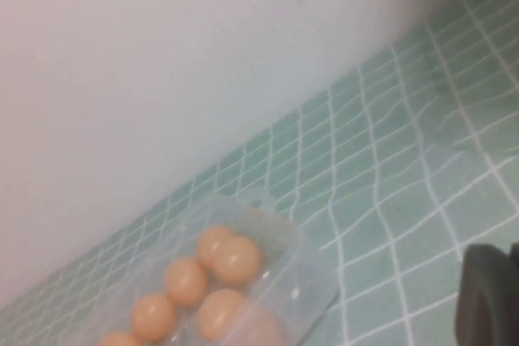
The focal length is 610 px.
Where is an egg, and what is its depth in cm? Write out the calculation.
Location: (153, 319)
Edge pixels: (153, 294), (153, 341)
Apparent span = 341 − 294 = 47 px
True span ≈ 4.3 cm
Distance = focal length × true span ÷ apparent span = 610 × 4.3 ÷ 47 = 55.8 cm
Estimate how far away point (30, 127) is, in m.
0.799
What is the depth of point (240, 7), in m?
0.707
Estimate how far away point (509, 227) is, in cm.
39.3
